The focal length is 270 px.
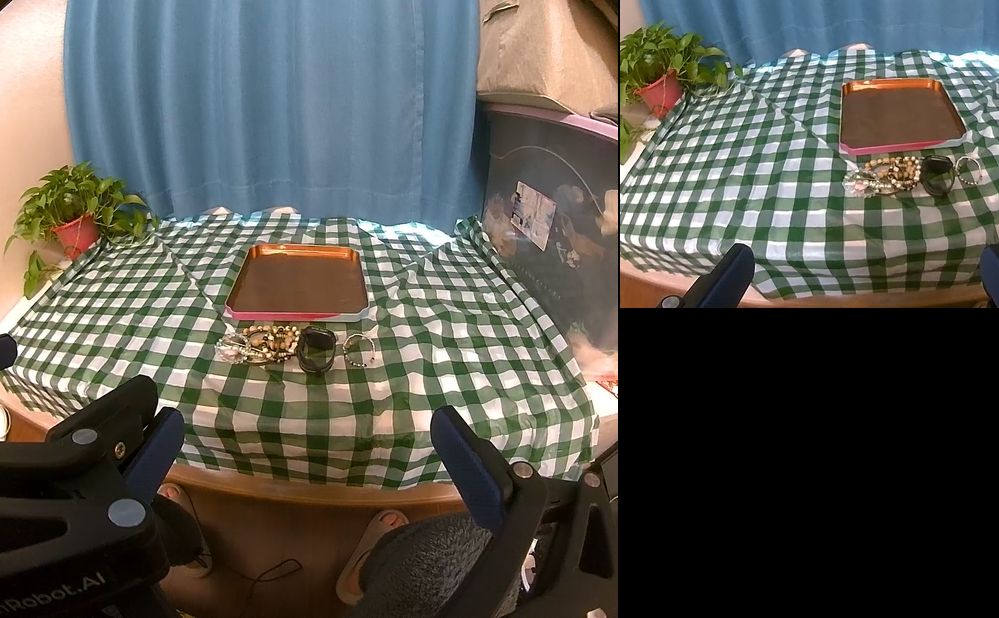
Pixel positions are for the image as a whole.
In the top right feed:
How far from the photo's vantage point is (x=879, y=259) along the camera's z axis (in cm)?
34.3

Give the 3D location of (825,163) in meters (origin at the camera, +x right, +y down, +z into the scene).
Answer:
(0.030, 0.016, 0.489)

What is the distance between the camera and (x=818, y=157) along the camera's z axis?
502mm

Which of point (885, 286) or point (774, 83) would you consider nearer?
point (885, 286)

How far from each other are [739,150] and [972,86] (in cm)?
59.8

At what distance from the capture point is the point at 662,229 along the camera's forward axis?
1.503 ft

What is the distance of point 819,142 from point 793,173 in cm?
9.0

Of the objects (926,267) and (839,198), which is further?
(839,198)

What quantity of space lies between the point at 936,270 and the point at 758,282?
0.314 metres

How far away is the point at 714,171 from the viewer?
0.545 metres

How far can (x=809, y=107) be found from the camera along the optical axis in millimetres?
629

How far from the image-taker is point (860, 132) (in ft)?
1.760

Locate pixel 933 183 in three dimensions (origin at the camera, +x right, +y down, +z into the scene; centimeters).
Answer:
(20.1, 4.8, 40.1)

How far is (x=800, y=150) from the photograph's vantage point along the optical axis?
1.713 ft

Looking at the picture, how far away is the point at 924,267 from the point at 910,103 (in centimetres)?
37.9

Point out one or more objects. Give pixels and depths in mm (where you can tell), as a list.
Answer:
- black smartwatch (937,175): 411 mm
- thin beaded bangle (969,171)
- table (787,186): 466 mm
- potted green plant (658,69): 677 mm
- copper-coloured tray (902,144): 458 mm
- clear crystal-bead bracelet (859,184)

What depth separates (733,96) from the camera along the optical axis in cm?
76.2

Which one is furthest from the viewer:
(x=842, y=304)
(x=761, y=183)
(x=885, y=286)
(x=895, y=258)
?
(x=842, y=304)
